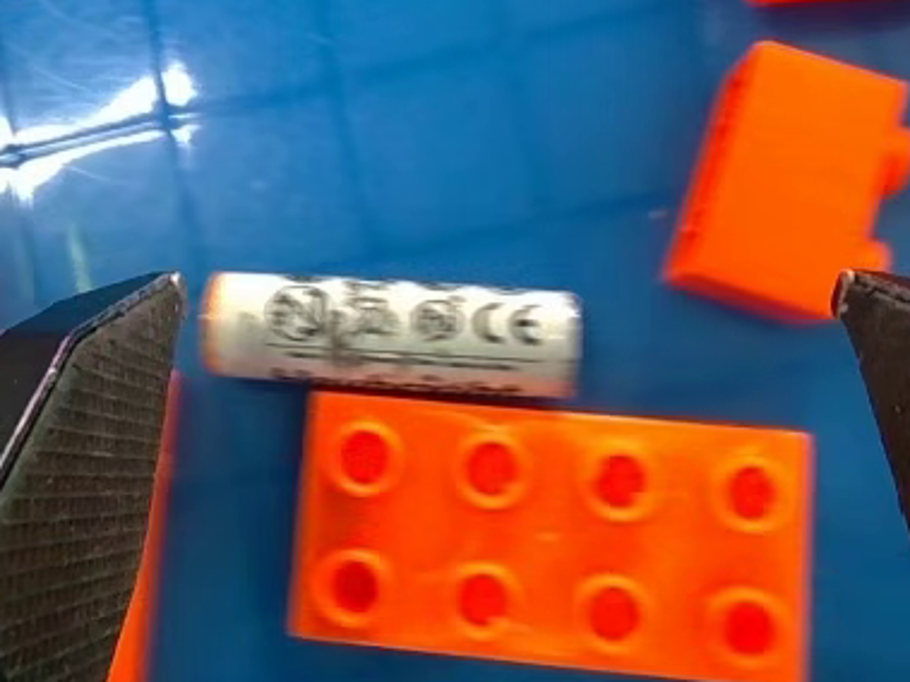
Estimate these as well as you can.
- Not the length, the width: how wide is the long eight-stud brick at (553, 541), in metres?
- 0.029 m
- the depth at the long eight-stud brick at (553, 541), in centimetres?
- 11.1 cm
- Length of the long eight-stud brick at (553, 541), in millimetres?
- 60 mm
